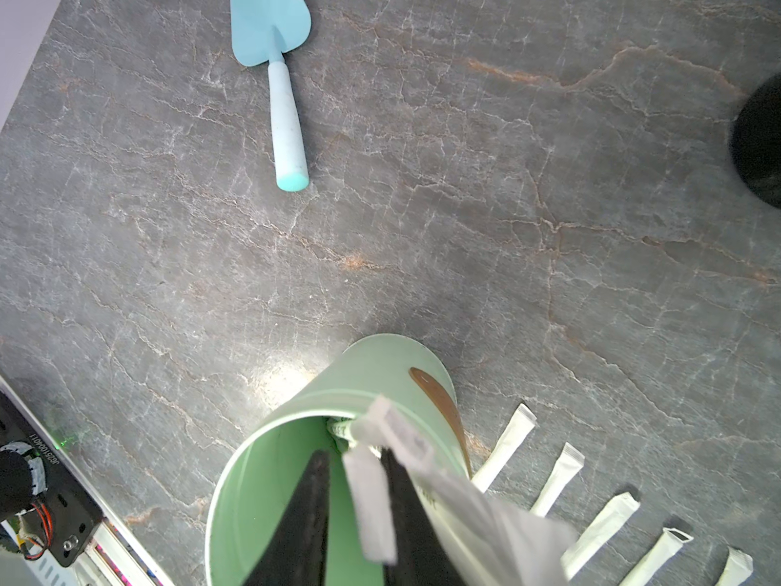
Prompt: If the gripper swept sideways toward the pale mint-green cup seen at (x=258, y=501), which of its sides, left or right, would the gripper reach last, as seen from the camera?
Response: Left

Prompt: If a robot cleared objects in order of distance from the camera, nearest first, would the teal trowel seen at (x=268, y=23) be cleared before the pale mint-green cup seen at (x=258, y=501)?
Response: No

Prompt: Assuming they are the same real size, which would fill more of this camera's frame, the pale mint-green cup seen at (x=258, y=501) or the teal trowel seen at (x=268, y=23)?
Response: The pale mint-green cup

